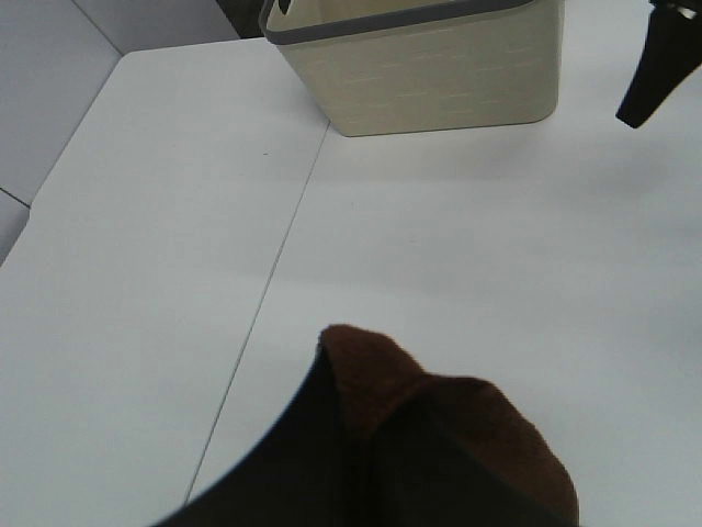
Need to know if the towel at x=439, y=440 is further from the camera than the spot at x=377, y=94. Nope.
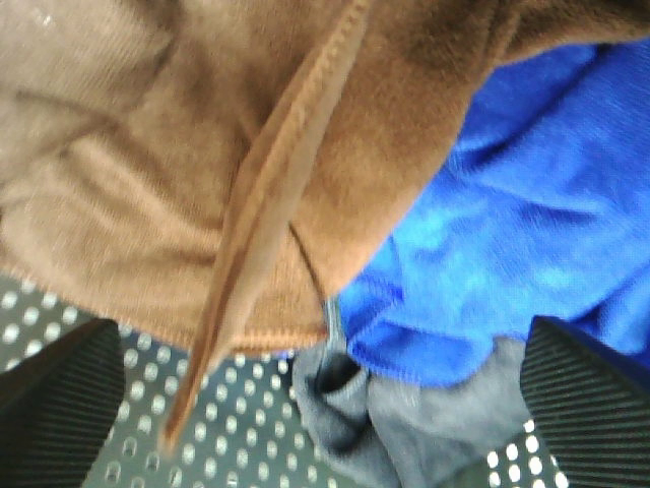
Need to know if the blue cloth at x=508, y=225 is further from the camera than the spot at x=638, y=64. Yep.
